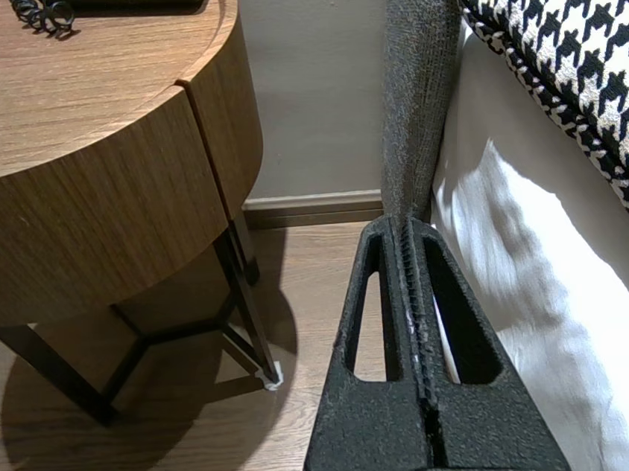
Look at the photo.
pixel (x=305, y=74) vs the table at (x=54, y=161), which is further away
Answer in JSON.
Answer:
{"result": "pixel (x=305, y=74)"}
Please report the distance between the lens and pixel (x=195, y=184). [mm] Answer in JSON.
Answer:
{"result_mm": 409}
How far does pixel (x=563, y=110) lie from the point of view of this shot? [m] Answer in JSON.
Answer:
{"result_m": 0.271}
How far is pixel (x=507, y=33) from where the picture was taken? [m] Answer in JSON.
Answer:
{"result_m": 0.316}
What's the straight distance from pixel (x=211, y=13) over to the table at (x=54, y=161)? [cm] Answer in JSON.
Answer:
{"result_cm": 21.3}
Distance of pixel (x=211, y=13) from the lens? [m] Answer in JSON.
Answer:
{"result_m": 0.443}
